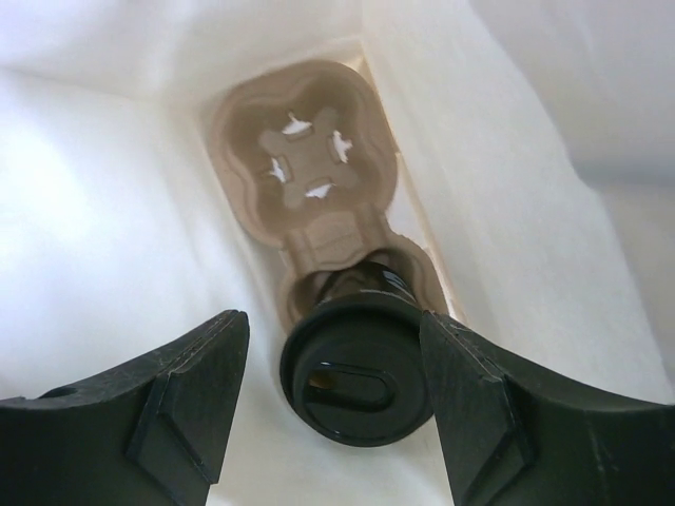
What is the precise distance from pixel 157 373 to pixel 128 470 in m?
0.020

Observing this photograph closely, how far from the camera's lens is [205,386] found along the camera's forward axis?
0.104 meters

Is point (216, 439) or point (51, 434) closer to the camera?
point (51, 434)

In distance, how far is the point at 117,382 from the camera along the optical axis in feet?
0.261

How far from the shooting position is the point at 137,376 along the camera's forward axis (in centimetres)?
8.2

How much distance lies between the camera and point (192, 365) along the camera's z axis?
9.4cm

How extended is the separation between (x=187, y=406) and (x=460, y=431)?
0.216 ft

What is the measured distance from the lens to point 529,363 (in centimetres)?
9.4

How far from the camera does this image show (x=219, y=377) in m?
0.116

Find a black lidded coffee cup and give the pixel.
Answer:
[359,374]

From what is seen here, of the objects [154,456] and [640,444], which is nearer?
[640,444]

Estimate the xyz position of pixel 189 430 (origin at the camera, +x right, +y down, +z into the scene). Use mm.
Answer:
(-33, 41, 93)

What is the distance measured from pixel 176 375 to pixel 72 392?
0.74 inches

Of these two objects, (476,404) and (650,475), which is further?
(476,404)

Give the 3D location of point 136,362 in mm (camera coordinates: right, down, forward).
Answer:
(-45, 25, 93)

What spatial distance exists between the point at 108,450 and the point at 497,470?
2.70 inches

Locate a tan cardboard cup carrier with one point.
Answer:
(301, 153)

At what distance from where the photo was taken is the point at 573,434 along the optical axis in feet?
0.176

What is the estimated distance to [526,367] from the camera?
90mm
